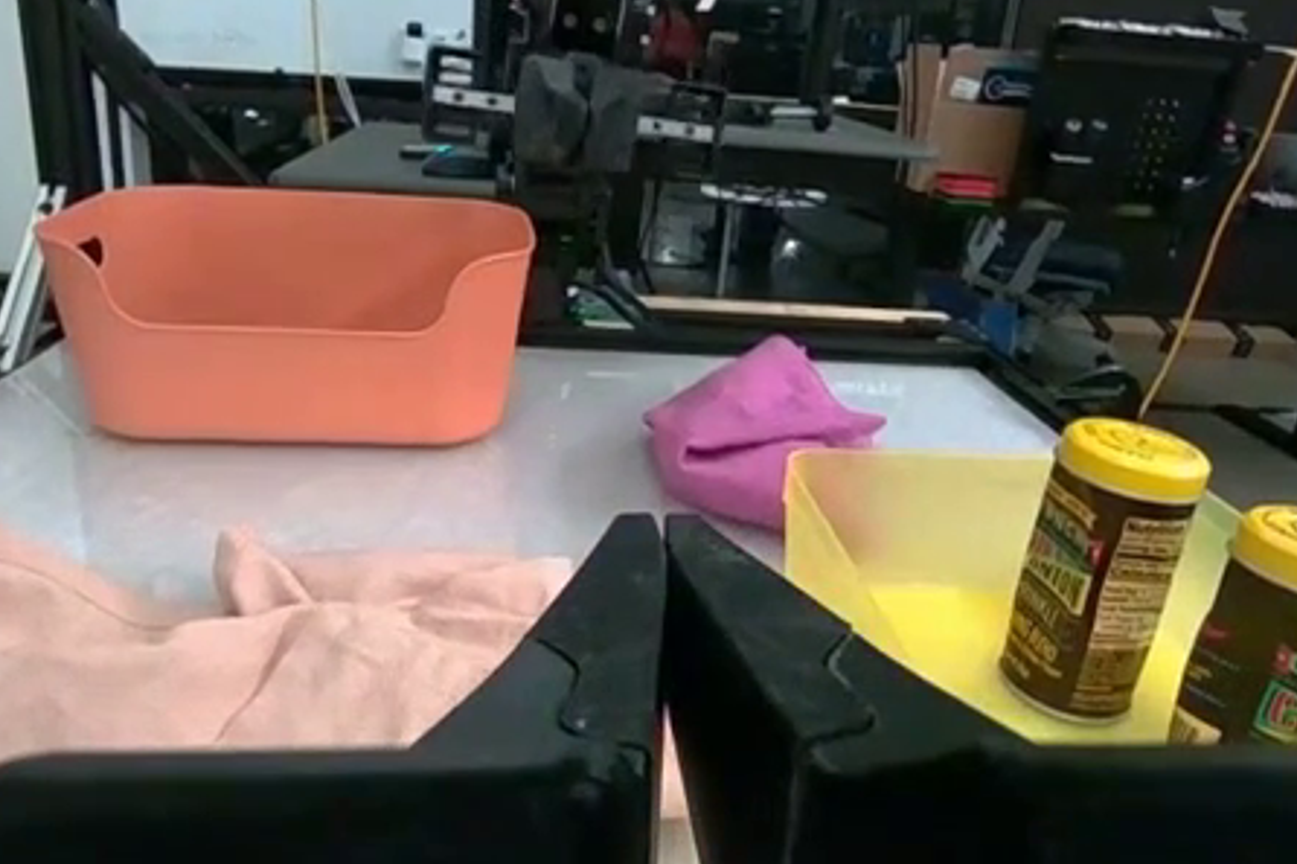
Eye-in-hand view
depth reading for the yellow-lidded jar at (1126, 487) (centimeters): 32.7
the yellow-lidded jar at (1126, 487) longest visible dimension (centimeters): 11.5
